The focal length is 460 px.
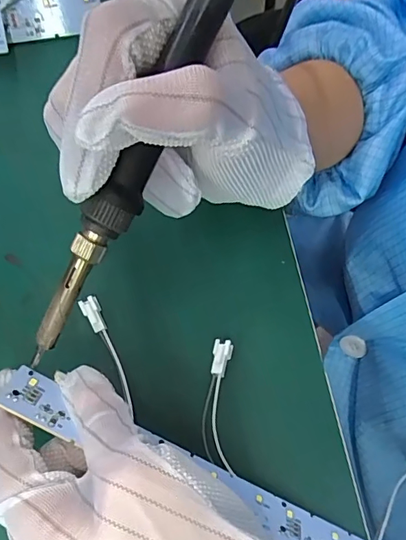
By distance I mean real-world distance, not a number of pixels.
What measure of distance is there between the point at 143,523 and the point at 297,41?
0.28 meters

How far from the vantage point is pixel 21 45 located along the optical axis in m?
0.31

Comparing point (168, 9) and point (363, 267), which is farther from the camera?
point (363, 267)

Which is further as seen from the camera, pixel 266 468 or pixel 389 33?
pixel 389 33

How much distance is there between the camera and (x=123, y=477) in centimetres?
14.0

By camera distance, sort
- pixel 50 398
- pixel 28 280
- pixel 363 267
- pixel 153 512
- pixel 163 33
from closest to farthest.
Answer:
pixel 153 512 < pixel 163 33 < pixel 50 398 < pixel 28 280 < pixel 363 267

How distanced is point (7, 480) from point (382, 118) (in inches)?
10.52

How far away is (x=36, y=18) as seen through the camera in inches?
12.08

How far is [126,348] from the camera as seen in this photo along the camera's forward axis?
0.790 feet

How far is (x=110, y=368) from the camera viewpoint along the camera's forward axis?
235 millimetres

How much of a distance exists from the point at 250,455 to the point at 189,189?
133 millimetres

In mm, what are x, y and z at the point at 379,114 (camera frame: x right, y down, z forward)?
(99, -84, 282)

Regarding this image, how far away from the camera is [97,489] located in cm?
14.6

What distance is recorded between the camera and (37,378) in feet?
0.63

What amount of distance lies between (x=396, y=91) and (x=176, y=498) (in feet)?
0.80

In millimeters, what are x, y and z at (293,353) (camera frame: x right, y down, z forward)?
(52, 50, 259)

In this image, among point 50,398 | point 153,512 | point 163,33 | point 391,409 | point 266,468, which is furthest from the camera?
point 391,409

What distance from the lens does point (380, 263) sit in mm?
300

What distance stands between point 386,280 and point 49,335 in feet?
0.72

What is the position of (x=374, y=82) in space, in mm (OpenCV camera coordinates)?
(95, -99, 281)

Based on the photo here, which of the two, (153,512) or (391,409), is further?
(391,409)

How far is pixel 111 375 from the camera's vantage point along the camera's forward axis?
234 millimetres

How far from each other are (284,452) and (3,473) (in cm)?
14.0
